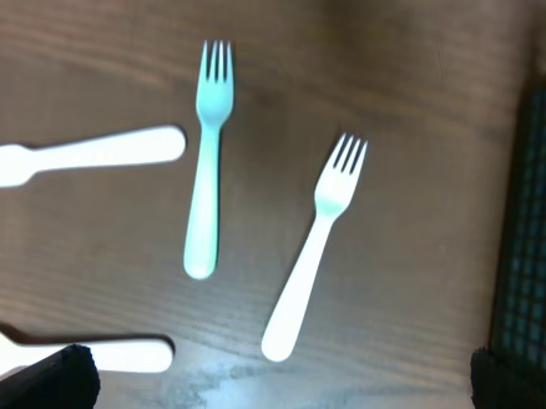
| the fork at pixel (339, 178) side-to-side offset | Right: 42 millimeters. |
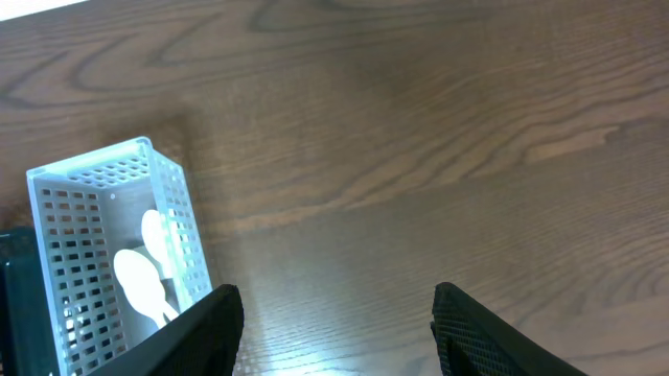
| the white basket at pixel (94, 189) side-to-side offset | Left: 278 millimeters. |
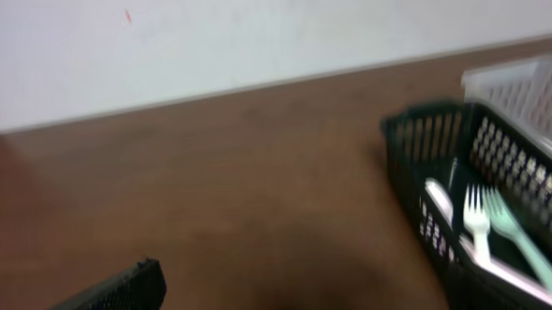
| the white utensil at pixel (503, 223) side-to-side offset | Right: 212 millimeters. |
